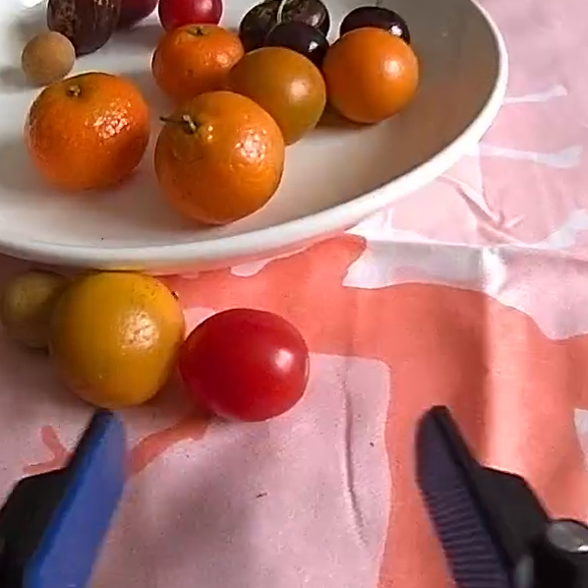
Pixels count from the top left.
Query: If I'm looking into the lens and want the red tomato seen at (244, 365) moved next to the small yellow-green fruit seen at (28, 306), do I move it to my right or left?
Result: Right.
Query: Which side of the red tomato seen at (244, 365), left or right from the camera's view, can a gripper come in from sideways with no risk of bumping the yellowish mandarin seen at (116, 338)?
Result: Right.
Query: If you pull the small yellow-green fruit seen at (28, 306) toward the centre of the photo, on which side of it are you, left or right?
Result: Right.
